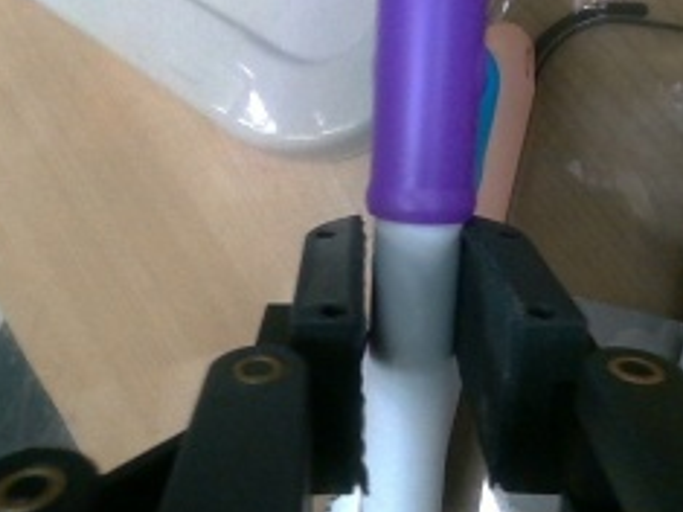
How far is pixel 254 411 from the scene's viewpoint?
66 millimetres

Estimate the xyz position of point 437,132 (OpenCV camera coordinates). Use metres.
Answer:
(0.014, -0.018, 0.092)

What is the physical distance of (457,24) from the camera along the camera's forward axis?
8.8 centimetres

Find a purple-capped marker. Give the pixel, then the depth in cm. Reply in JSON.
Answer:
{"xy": [431, 71], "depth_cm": 9.0}

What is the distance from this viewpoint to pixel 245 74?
0.531 ft

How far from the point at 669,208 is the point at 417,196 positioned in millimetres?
71

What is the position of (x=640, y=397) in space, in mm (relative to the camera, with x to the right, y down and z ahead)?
(32, 15, 67)

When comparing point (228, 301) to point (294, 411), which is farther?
point (228, 301)

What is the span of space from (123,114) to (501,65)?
111 mm

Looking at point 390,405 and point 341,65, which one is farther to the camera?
point 341,65

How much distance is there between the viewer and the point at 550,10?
140mm

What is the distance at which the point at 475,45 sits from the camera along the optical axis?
9.0cm

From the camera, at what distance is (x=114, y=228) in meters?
0.187

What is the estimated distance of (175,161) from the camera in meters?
0.178

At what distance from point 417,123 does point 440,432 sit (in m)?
0.048

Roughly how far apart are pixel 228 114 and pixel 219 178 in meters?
0.018

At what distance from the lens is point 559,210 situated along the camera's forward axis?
0.141 metres

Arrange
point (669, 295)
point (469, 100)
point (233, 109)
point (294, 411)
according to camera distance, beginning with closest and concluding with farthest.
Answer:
point (294, 411)
point (469, 100)
point (669, 295)
point (233, 109)
